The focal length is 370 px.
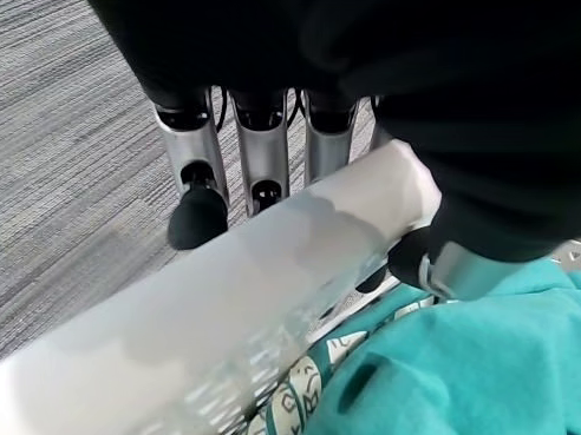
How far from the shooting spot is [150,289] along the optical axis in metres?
0.078

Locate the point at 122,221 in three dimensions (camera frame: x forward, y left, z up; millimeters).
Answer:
(640, 286, -8)

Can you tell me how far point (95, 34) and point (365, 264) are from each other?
914 mm

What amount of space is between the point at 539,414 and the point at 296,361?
79 millimetres

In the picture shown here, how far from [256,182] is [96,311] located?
0.078 meters

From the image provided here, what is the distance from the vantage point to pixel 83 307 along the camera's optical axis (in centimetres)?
56.3

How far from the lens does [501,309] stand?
0.426ft

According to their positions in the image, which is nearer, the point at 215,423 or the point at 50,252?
the point at 215,423

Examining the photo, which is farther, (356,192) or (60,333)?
(356,192)

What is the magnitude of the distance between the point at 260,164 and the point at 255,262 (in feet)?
0.181

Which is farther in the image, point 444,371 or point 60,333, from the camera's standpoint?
point 444,371

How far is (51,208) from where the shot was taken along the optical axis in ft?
2.022

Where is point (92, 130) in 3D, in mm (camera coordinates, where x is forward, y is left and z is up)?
(707, 361, 157)

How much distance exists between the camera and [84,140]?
0.691 meters

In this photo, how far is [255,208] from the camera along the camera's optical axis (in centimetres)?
14.9

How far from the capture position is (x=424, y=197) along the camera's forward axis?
4.19 inches

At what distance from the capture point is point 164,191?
0.690 m
